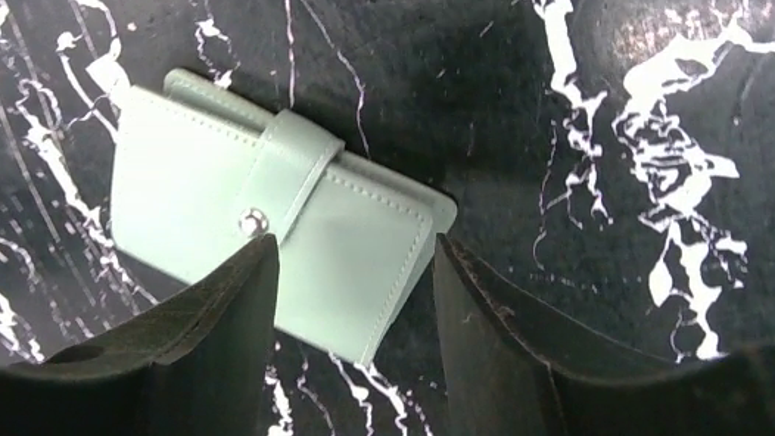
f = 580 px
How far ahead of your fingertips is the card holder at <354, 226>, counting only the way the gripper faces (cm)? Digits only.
2.0

